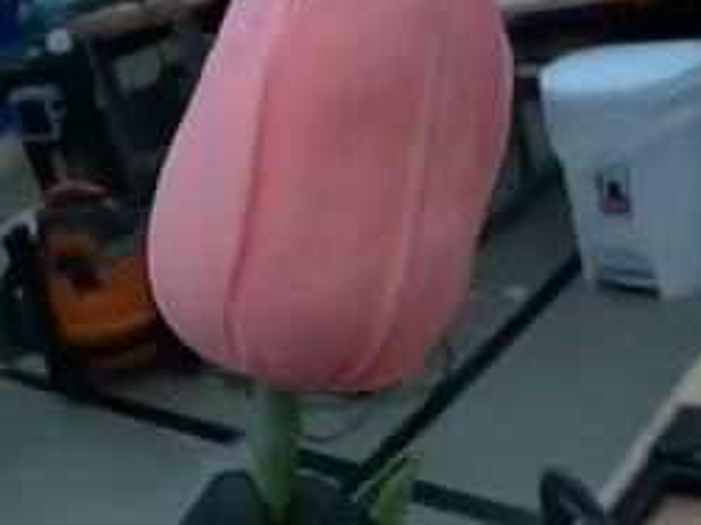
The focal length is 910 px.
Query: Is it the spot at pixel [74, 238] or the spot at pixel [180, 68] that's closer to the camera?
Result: The spot at pixel [74, 238].
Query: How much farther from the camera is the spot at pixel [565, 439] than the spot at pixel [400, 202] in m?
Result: Around 1.97 m deeper.
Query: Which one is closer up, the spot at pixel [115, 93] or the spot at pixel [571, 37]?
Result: The spot at pixel [571, 37] sits closer.
